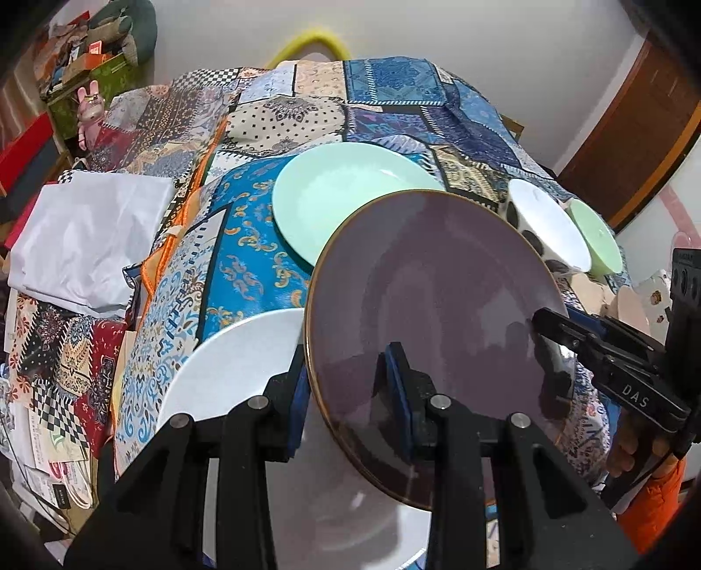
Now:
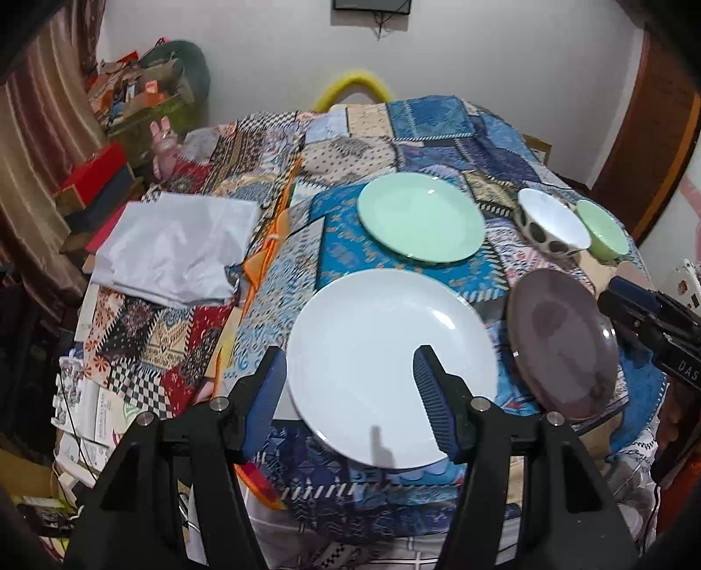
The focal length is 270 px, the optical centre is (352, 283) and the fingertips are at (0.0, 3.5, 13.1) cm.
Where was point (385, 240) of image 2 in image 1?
[304, 251]
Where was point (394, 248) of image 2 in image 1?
[315, 265]
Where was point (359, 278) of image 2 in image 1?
[257, 329]
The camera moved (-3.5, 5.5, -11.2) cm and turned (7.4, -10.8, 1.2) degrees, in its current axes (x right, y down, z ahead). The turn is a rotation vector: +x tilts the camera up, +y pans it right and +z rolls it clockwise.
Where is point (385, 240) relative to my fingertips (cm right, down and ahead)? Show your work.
In image 1: (304, 251)
Lens distortion: small
Without the rotation = (304, 251) rotated by (-7.4, 10.8, -1.2) degrees = (355, 287)
Disparity in y = 287 − 240 = 47 px
Pixels from centre = 287 − 283 = 4 px
Depth = (focal length × move down − pixels from centre × move ahead) / disparity = (270 × 5.5 − 4 × (-11.2)) / 47 = (1485 − (-44.8)) / 47 = 1529.8 / 47 = 32.5 cm
Right of the camera = (x − centre x) × depth / focal length = (385 − 352) × 32.5 / 270 = 4.0 cm
Down from the camera = (y − centre y) × depth / focal length = (240 − 283) × 32.5 / 270 = -5.2 cm
Offset = (right, down, depth) − fingertips = (4.0, -5.2, 32.5) − (0.0, 3.5, 13.1) = (4.0, -8.7, 19.4) cm
Would the fingertips close on that exact spot? no
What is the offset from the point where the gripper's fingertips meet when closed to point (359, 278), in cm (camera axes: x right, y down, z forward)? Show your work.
In image 1: (257, 329)
Lens distortion: small
Without the rotation = (257, 329) rotated by (-7.4, 10.8, -1.2) degrees = (311, 364)
Disparity in y = 364 − 278 = 86 px
Pixels from centre = 364 − 283 = 81 px
Depth = (focal length × move down − pixels from centre × move ahead) / disparity = (270 × 5.5 − 81 × (-11.2)) / 86 = (1485 − (-907.2)) / 86 = 2392.2 / 86 = 27.8 cm
Right of the camera = (x − centre x) × depth / focal length = (359 − 352) × 27.8 / 270 = 0.7 cm
Down from the camera = (y − centre y) × depth / focal length = (278 − 283) × 27.8 / 270 = -0.5 cm
Offset = (right, down, depth) − fingertips = (0.7, -0.5, 27.8) − (0.0, 3.5, 13.1) = (0.7, -4.0, 14.7) cm
Would the fingertips close on that exact spot? no
